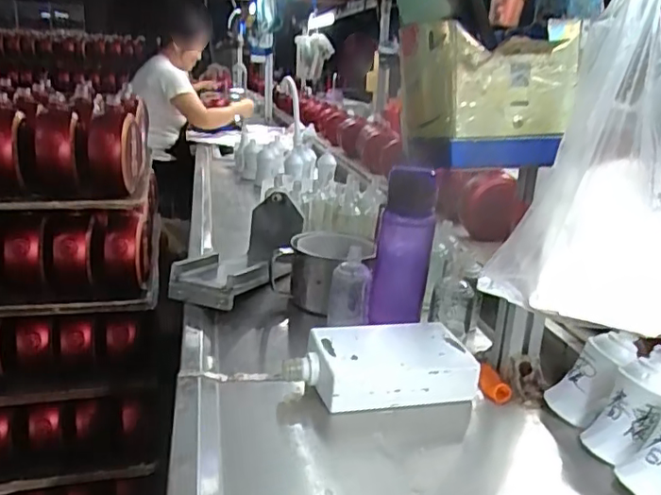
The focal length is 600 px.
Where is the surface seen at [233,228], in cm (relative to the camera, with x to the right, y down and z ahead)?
(-20.4, -4.1, 126.0)

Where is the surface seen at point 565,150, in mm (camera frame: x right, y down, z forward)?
(195, -80, 496)

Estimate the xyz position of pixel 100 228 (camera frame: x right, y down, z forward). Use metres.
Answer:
(-0.404, -0.034, 1.052)

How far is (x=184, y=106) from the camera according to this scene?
8.021 ft

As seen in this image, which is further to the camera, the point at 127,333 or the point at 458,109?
the point at 127,333

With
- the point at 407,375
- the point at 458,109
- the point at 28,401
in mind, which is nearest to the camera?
the point at 458,109

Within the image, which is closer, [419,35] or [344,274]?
[419,35]

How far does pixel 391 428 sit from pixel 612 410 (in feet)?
0.742

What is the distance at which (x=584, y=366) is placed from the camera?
64.8 cm

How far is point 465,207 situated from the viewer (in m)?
1.275

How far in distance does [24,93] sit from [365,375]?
861 millimetres

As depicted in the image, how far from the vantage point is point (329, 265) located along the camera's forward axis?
83.3 cm

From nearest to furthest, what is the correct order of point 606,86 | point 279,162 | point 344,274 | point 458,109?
point 606,86
point 458,109
point 344,274
point 279,162

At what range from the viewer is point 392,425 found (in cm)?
65.5

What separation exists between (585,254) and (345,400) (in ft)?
0.900

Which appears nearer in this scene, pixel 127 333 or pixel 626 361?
pixel 626 361

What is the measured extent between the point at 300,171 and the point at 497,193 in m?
0.562

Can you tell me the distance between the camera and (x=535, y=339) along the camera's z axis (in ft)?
2.274

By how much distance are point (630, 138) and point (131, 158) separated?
29.24 inches

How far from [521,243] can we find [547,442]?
33.8cm

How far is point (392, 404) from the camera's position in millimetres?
637

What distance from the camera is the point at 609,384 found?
620mm

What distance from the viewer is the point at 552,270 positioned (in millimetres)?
521
